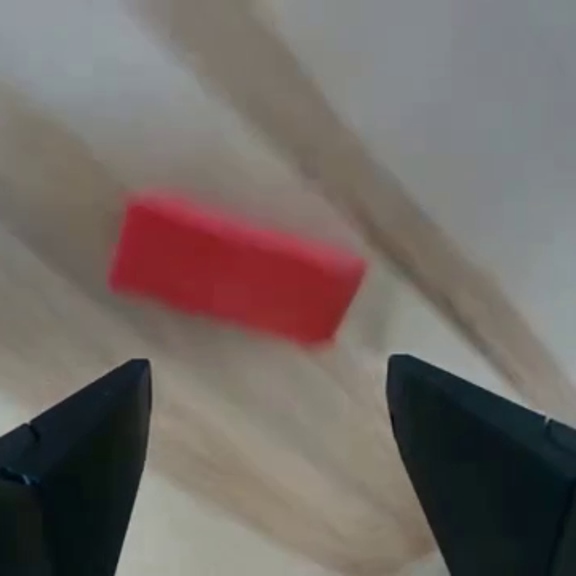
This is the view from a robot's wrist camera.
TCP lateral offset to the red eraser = left 0.7 centimeters
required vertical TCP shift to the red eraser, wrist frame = up 2.4 centimeters
